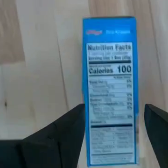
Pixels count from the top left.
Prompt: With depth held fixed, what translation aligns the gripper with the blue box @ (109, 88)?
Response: Left by 0.4 centimetres and up by 0.9 centimetres

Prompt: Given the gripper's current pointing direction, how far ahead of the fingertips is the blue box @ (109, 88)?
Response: 1.9 centimetres

